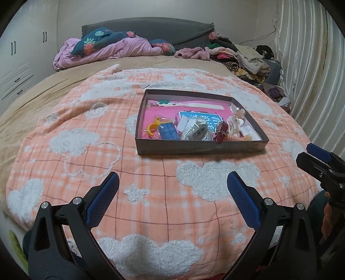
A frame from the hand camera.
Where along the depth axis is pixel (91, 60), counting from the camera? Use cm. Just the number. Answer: 107.0
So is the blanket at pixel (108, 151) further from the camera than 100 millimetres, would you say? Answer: Yes.
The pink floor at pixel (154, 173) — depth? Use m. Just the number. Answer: 0.221
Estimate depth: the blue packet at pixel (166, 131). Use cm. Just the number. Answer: 25.1
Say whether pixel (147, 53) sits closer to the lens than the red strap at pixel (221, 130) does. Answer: No.
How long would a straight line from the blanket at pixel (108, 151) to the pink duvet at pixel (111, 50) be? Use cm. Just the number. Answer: 142.1
